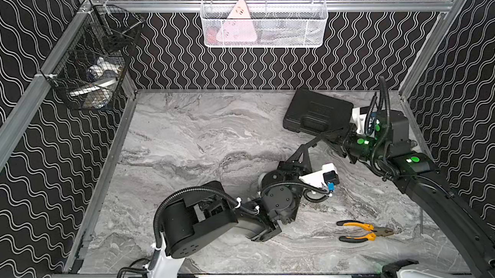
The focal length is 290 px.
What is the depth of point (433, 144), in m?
1.075
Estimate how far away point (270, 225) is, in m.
0.669
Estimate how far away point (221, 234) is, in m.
0.504
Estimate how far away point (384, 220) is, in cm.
88.5
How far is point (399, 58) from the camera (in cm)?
114.3
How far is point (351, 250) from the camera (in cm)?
83.1
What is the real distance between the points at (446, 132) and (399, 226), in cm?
37.9
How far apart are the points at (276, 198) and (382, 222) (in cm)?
44.6
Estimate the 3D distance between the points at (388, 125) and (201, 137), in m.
0.685
